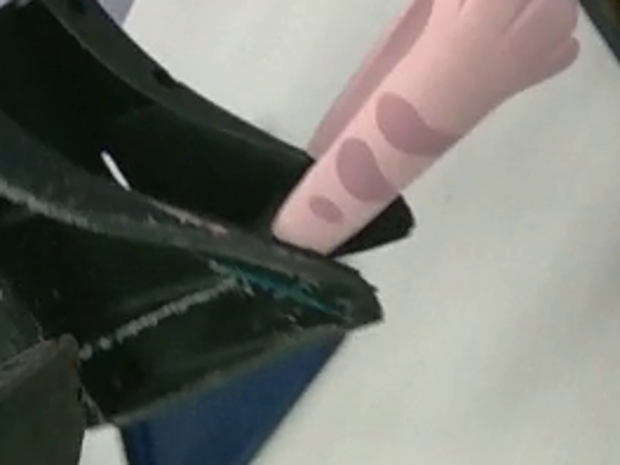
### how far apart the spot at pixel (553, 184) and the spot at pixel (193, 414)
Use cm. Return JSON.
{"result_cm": 26.2}

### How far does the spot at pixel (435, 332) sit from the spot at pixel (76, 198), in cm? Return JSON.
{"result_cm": 22.7}

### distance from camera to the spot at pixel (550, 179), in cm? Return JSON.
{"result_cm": 40.9}

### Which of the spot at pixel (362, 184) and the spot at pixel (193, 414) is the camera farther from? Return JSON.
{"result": "spot at pixel (193, 414)"}

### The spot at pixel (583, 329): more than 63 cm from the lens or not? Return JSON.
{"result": false}

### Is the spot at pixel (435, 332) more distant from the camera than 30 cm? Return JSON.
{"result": true}

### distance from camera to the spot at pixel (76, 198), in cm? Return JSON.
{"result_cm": 24.2}

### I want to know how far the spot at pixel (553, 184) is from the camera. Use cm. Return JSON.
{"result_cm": 40.8}

